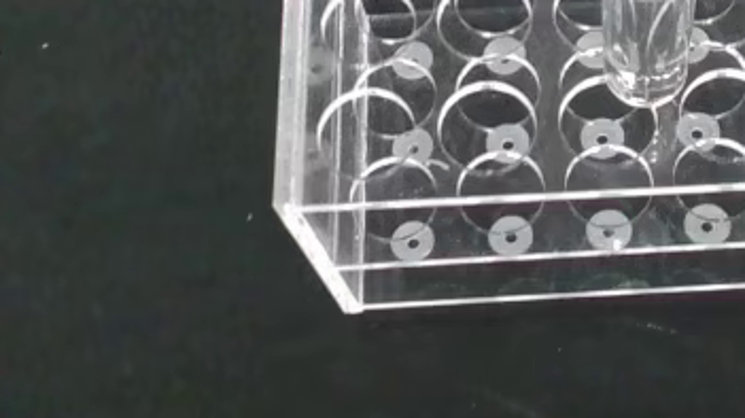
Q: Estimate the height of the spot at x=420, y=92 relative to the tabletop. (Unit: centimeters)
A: It's 1.8 cm up.
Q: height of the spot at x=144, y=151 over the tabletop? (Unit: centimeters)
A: It's 0.0 cm up.
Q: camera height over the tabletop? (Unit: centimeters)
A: The camera is at 30.2 cm.
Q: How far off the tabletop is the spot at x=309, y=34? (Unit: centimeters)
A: Its height is 6.9 cm.
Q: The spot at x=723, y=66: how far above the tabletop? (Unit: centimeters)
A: It's 1.7 cm up.
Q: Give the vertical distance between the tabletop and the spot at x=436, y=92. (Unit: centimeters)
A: It's 1.9 cm up.
